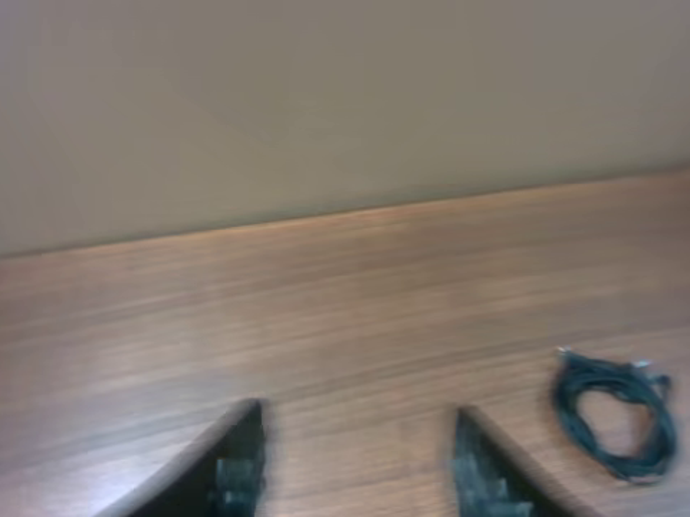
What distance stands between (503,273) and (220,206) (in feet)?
1.189

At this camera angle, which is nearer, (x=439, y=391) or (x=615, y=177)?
(x=439, y=391)

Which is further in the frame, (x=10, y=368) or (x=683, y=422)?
(x=10, y=368)

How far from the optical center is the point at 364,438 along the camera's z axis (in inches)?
17.86

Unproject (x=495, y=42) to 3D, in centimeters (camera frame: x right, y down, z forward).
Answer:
(15.4, -22.1, 46.8)

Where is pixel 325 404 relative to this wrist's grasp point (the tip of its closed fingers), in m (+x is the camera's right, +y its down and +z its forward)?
(-0.022, 0.114, 0.380)

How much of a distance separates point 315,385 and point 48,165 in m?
0.374

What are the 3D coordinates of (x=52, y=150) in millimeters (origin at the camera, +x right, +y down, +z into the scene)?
(-308, -114, 501)

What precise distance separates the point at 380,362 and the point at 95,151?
381 mm

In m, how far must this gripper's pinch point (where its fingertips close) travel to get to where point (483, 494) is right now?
0.038

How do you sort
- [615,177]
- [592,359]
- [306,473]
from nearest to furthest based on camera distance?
[306,473] → [592,359] → [615,177]

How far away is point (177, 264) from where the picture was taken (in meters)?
0.586

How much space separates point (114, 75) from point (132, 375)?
303mm

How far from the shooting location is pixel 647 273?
54.5 centimetres

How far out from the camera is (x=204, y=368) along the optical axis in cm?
50.5

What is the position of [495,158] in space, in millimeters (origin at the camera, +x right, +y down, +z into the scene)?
(196, -130, 601)

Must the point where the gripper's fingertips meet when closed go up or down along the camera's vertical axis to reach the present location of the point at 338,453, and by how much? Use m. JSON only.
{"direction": "down", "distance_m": 0.153}

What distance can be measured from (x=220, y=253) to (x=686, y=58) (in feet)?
1.956

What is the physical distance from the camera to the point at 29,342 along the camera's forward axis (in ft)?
1.750

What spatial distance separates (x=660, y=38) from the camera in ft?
1.601

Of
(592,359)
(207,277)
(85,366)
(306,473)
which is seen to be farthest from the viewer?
(207,277)

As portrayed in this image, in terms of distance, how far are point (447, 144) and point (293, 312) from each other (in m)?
0.276

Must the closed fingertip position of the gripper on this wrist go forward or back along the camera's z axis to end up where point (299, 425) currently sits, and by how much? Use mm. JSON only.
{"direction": "forward", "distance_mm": 368}

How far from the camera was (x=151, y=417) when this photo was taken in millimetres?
477

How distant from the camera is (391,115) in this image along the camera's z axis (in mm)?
525

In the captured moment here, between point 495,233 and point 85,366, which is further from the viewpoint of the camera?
point 495,233

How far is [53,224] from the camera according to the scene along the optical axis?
584 mm
